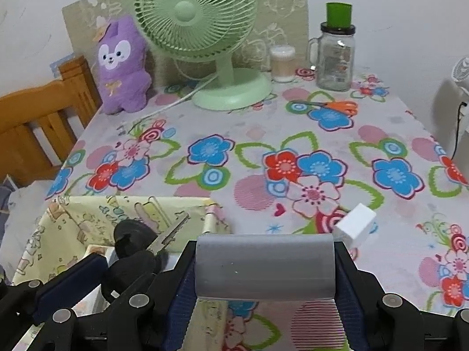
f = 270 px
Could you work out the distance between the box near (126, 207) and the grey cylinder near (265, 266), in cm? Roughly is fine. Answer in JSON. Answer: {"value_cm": 19}
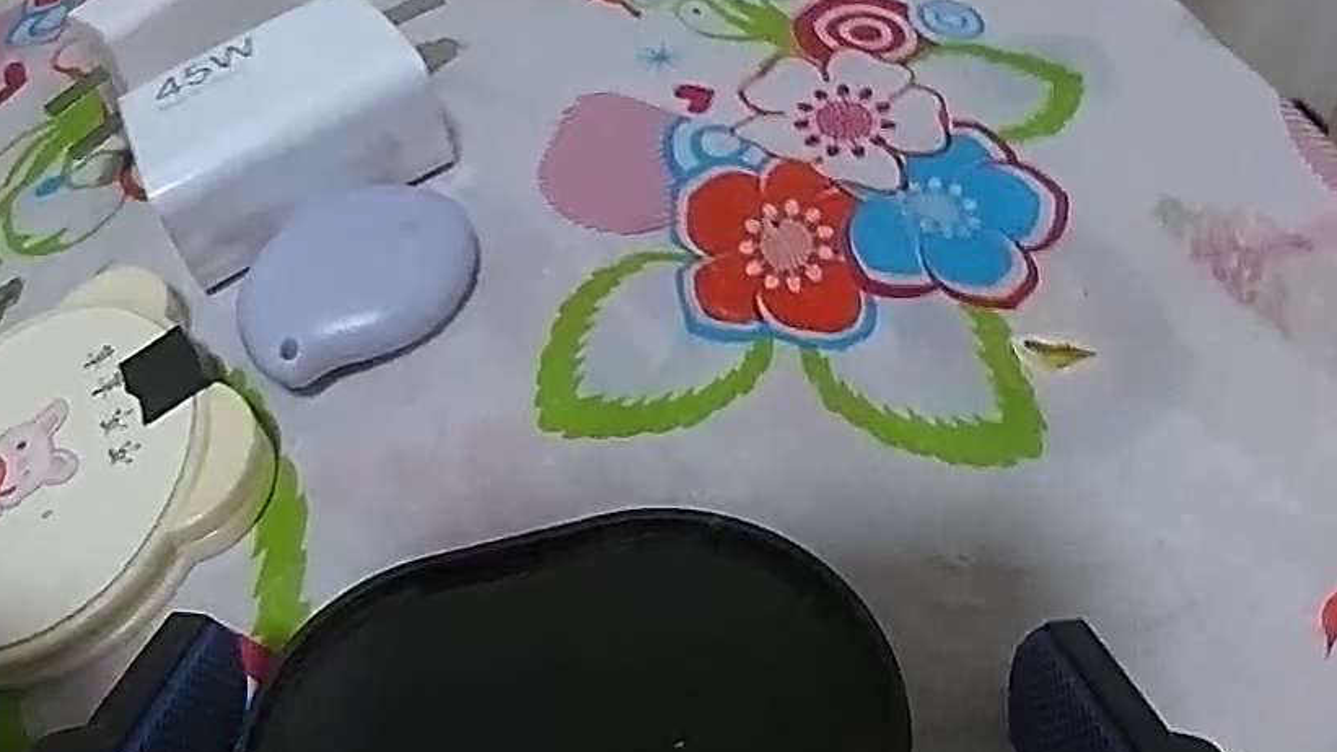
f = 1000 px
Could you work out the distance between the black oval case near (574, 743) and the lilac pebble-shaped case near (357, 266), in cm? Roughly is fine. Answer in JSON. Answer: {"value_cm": 9}
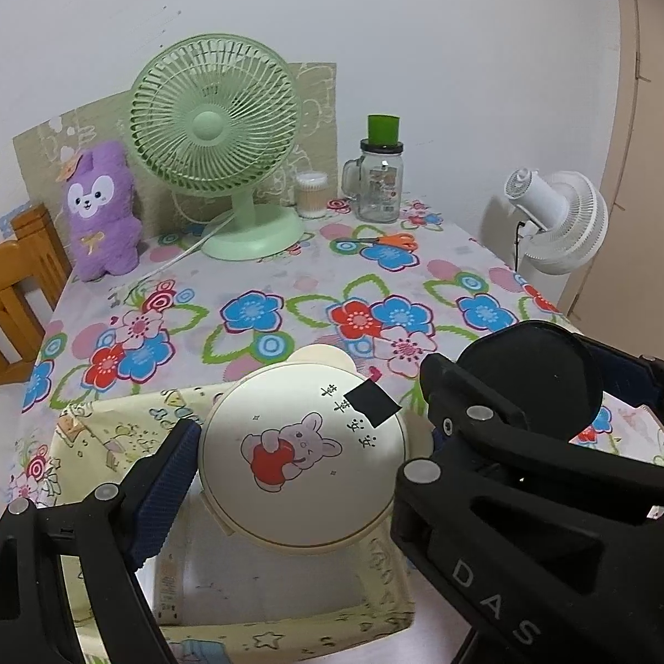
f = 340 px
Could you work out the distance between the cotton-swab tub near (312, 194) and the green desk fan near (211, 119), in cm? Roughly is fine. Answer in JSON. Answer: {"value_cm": 28}
